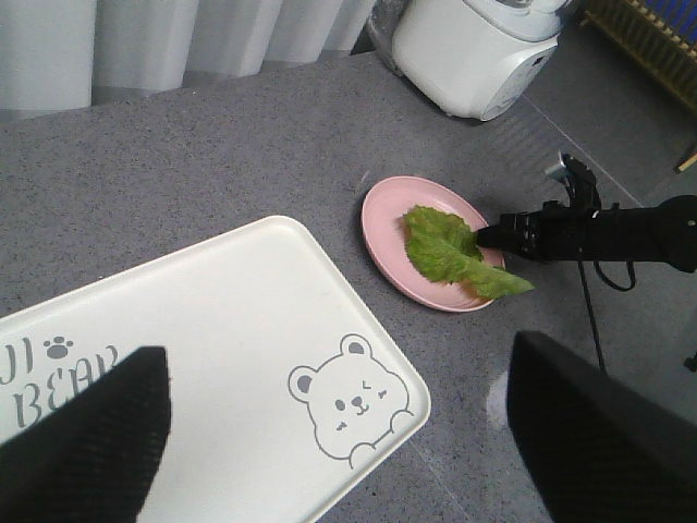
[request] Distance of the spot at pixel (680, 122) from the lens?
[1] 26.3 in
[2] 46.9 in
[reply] [2] 46.9 in
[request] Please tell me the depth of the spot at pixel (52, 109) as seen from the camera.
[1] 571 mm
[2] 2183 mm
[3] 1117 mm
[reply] [1] 571 mm
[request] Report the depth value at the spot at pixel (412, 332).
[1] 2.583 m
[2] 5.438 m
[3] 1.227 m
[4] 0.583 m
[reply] [4] 0.583 m
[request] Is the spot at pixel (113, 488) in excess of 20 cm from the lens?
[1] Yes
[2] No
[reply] [2] No
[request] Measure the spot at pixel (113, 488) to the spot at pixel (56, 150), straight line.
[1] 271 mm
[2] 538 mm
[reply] [2] 538 mm
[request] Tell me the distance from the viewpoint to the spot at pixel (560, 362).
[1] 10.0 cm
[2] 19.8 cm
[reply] [1] 10.0 cm
